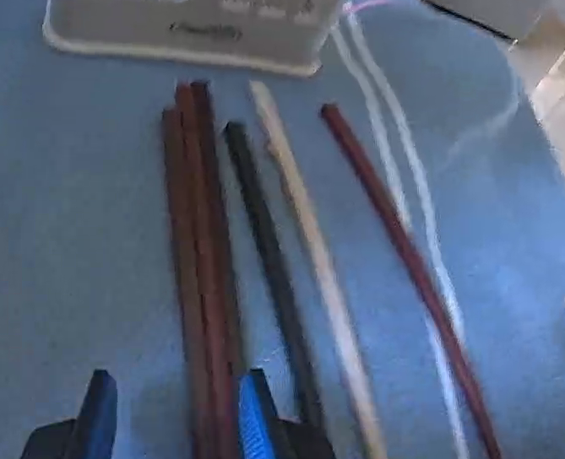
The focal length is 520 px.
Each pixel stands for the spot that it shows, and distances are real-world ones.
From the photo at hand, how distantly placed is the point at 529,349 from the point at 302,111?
14.5 cm

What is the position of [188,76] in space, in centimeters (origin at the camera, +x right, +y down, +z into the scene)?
(-4.0, -6.9, 22.2)

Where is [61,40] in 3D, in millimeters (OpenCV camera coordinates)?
(-94, -86, 204)

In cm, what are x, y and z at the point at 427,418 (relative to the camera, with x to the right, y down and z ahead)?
(5.2, 6.2, 16.5)

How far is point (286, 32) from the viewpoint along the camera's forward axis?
9.06 inches

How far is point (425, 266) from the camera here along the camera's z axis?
203 mm

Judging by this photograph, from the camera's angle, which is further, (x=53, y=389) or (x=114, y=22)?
(x=114, y=22)

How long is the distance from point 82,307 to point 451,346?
13.3 cm

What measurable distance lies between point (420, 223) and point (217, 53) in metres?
0.118

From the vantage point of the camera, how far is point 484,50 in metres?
0.302

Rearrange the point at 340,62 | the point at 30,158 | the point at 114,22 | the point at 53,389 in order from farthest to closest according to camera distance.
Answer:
the point at 340,62
the point at 114,22
the point at 30,158
the point at 53,389

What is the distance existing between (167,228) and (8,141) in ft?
0.219

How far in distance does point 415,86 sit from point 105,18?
0.165 m

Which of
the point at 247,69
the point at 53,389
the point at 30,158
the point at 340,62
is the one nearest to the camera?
the point at 53,389

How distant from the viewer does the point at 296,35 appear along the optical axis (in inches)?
9.19

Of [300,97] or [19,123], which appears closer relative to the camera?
[19,123]

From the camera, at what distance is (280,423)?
0.098 metres

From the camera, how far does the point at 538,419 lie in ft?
0.602

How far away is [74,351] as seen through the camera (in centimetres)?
13.3

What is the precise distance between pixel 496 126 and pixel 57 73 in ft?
0.757

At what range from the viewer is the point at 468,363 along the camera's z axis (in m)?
0.185

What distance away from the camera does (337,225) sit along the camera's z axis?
0.655 feet
